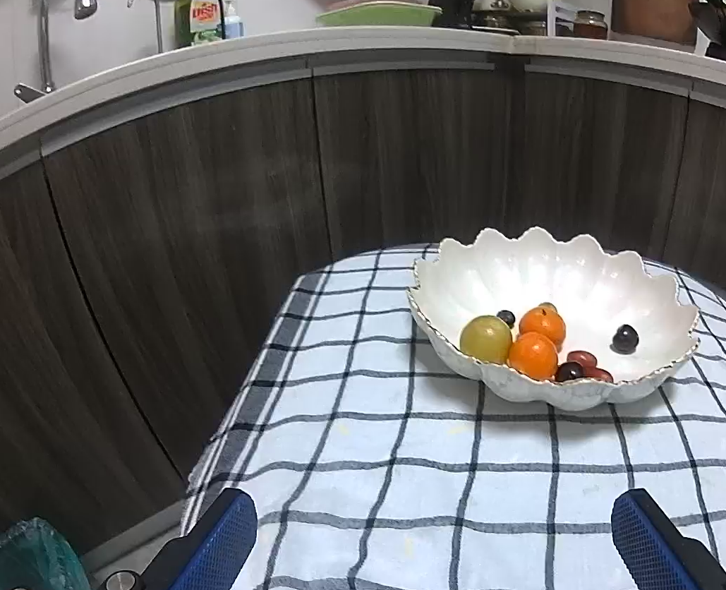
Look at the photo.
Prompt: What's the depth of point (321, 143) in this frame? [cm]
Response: 65.2 centimetres.

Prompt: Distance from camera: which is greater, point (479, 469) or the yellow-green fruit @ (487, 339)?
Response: The yellow-green fruit @ (487, 339).

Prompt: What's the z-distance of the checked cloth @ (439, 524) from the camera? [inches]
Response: 9.7 inches.

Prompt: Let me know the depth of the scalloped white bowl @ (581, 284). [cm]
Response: 46.0 centimetres.

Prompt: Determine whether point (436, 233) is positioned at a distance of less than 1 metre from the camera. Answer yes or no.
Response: Yes.

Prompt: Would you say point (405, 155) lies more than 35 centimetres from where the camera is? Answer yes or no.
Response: Yes.

